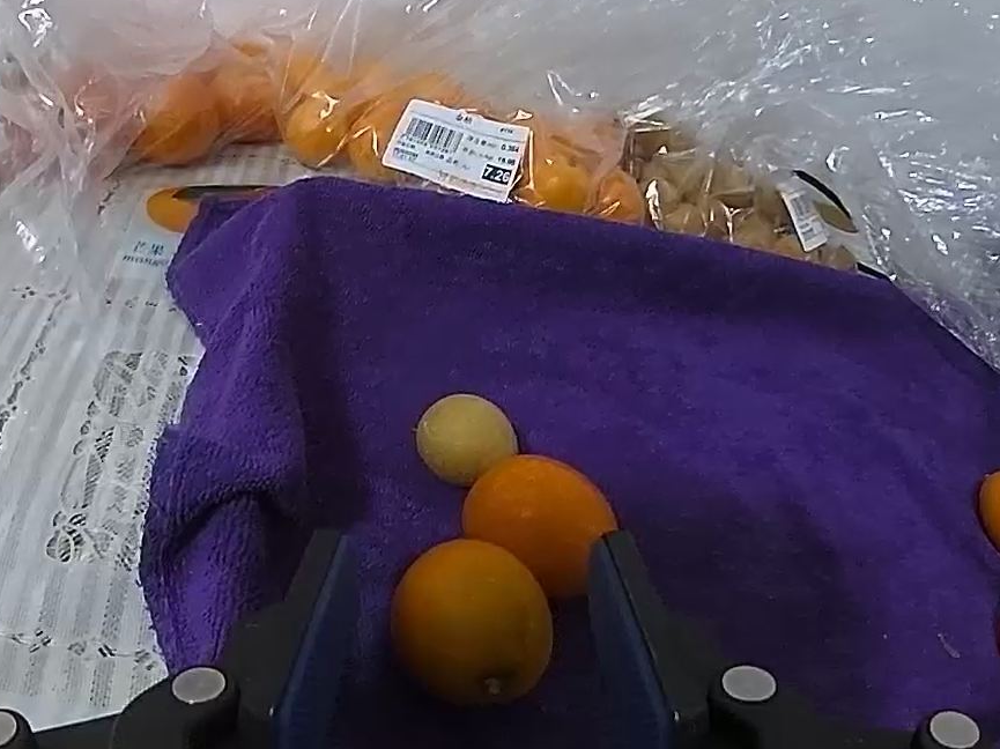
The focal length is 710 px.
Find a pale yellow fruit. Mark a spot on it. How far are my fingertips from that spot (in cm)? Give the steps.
Where the fingertips would meet: pixel (473, 553), depth ≈ 13.1 cm
Pale yellow fruit: pixel (465, 436), depth ≈ 17.3 cm
Forward = object depth - fingertip depth = 17.3 - 13.1 = 4.2 cm
Right of the fingertips ≈ -0.2 cm
Down from the fingertips ≈ -1.8 cm
Distance = √(forward² + right² + down²) = √(4.2² + (-0.2)² + (-1.8)²) = 4.6 cm
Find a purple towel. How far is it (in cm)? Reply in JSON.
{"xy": [658, 354], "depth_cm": 25.2}
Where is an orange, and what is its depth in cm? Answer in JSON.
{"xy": [472, 636], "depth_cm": 12.3}
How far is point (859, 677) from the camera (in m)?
0.162
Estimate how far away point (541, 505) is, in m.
0.152
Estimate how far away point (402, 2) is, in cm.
30.3
